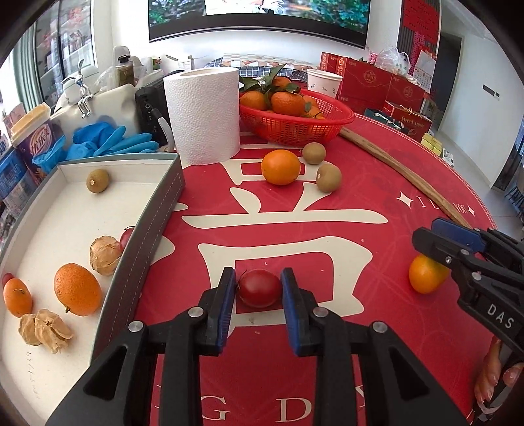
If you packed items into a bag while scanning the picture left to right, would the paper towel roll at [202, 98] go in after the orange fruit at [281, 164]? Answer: no
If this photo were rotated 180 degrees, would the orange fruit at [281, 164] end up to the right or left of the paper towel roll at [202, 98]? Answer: left
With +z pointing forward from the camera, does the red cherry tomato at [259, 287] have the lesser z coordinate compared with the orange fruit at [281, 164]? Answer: yes
